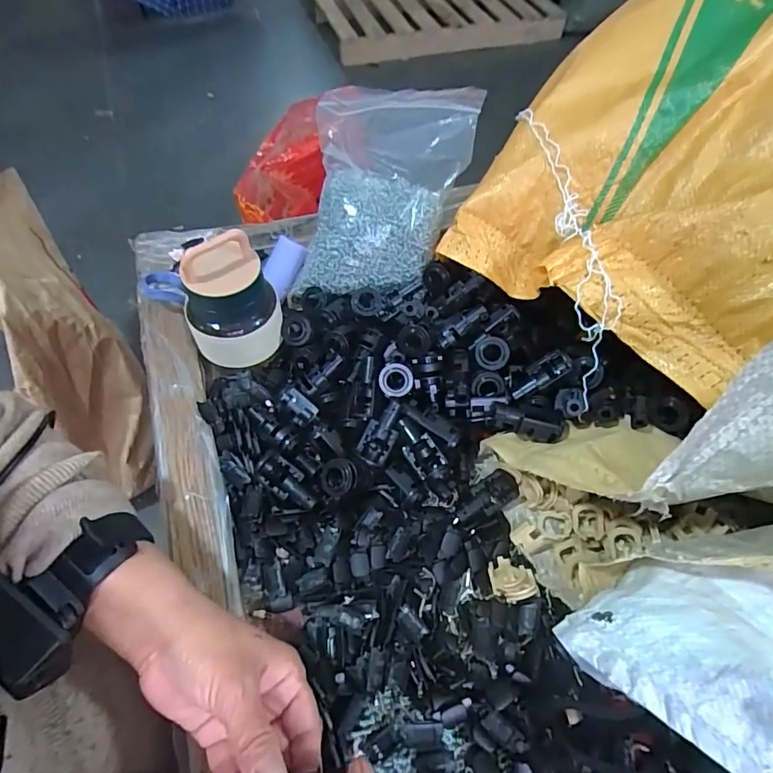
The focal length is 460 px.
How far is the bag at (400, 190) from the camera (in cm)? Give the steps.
Endpoints: (384, 91), (384, 289)
Real size ≈ 18.4 cm
Size in pixels = 289 − 91 = 198 px
Distance from the camera = focal length × real size / size in pixels = 460 × 18.4 / 198 = 42.7 cm
